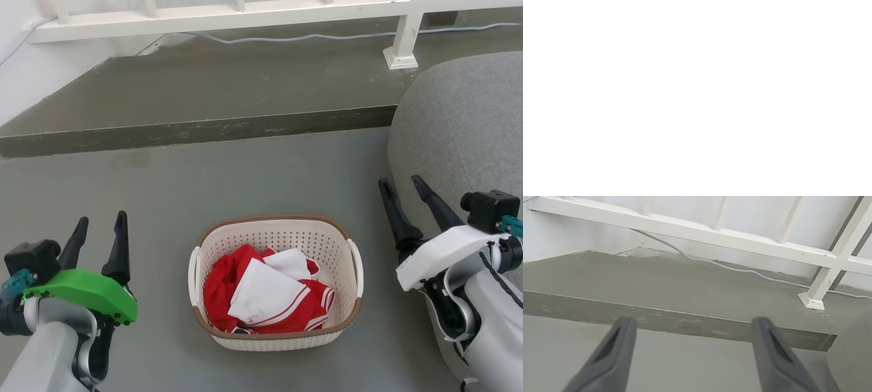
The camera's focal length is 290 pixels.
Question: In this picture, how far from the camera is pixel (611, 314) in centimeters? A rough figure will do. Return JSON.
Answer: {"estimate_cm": 72}

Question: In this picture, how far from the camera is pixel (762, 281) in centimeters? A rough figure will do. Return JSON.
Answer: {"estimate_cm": 102}

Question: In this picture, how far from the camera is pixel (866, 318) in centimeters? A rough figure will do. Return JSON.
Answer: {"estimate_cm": 62}

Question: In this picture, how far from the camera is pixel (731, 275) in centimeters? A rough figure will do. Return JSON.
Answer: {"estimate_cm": 99}

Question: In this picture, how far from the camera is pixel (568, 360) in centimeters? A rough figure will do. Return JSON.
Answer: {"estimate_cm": 63}

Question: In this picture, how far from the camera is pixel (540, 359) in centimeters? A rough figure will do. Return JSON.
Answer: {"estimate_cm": 61}

